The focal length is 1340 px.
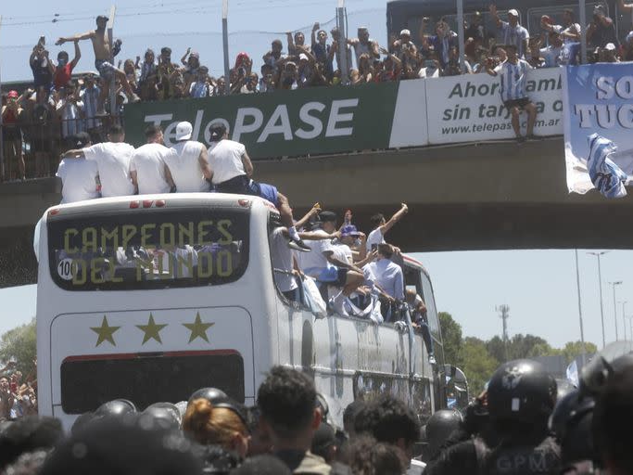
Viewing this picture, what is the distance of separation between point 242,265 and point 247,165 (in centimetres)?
163

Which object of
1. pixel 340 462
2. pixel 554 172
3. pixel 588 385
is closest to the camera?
pixel 588 385

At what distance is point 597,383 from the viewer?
167 inches

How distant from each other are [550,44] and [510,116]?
133cm

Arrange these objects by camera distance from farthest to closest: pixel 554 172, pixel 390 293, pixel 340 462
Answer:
pixel 554 172
pixel 390 293
pixel 340 462

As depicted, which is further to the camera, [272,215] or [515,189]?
[515,189]

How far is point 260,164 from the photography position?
23.1 m

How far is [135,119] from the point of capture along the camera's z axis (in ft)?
74.7

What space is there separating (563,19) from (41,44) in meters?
8.83

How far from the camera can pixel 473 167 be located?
22.6 m

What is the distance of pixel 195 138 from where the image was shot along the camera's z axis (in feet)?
74.6

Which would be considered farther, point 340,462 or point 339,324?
point 339,324

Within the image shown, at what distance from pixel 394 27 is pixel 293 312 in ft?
42.4

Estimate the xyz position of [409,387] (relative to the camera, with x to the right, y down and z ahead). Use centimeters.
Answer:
(120, 194, 1740)

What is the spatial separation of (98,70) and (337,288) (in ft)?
31.2

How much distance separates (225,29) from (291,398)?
1824 cm

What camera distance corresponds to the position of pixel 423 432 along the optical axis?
13967 mm

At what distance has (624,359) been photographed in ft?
13.9

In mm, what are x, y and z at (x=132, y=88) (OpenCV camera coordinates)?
(-3156, -2545, 22974)

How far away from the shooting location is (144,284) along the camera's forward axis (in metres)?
12.5

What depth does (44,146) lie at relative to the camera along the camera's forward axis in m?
23.5

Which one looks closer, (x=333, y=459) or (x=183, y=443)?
(x=183, y=443)

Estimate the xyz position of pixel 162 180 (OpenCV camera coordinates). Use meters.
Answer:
(-1.54, -0.57, 13.44)
